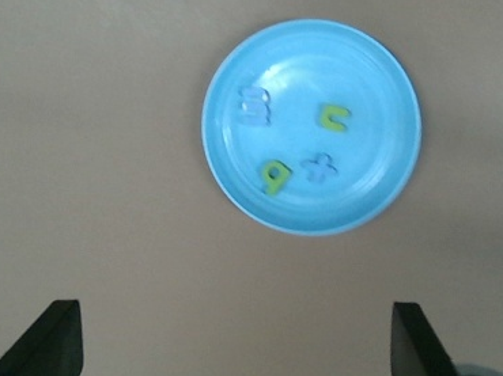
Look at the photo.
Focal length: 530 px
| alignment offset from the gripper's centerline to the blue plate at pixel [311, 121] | Right: 5 cm, then up: 4 cm. |
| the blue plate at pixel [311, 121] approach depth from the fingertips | 35 cm. |
